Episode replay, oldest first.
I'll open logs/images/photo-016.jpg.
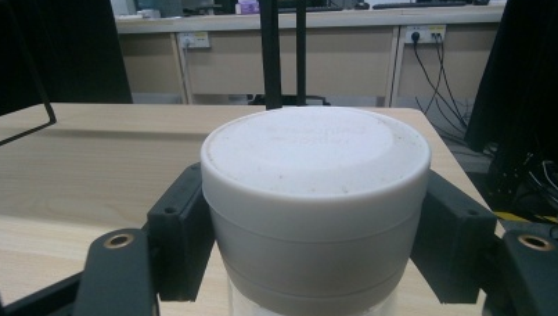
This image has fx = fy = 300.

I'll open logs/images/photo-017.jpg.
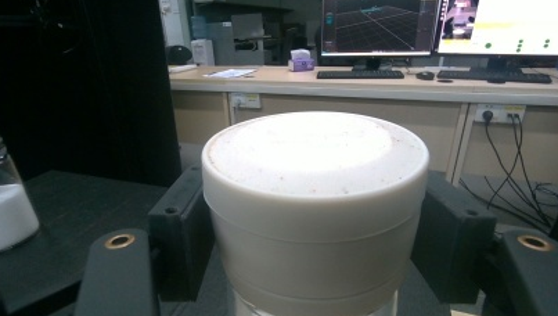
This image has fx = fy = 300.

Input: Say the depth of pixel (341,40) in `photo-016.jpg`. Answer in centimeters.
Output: 143.4
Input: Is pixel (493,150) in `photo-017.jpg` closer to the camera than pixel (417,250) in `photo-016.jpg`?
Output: No.
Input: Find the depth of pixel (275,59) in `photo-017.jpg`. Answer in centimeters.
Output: 446.8
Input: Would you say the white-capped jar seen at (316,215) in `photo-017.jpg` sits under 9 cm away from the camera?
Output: Yes.
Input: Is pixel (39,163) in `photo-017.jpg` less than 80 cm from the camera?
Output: No.
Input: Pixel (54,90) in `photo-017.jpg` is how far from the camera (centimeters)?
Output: 122.5
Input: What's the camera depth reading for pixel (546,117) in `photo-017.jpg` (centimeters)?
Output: 115.6
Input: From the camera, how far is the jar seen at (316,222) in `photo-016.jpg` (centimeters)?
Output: 5.5
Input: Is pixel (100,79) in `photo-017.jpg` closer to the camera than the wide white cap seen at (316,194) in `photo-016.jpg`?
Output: No.
